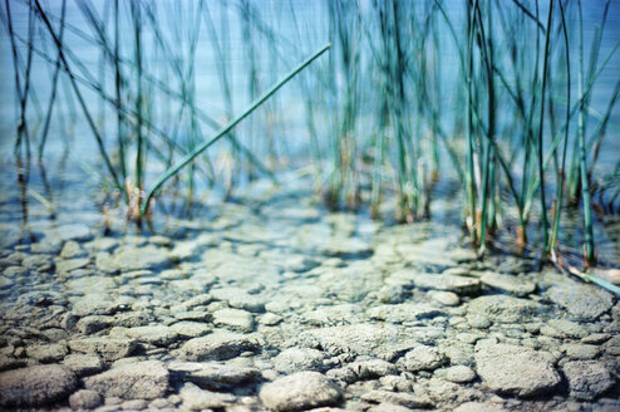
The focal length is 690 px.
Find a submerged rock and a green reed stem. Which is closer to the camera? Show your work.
Submerged rock: at (360, 339), depth: about 104.9 cm
Green reed stem: at (226, 128), depth: about 117.4 cm
Compare the depths: 104.9 < 117.4
Closer to the camera: submerged rock
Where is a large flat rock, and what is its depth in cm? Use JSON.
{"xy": [516, 369], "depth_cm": 96.7}
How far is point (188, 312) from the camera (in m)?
1.112
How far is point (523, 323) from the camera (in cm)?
110.5
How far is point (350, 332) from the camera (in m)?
1.066
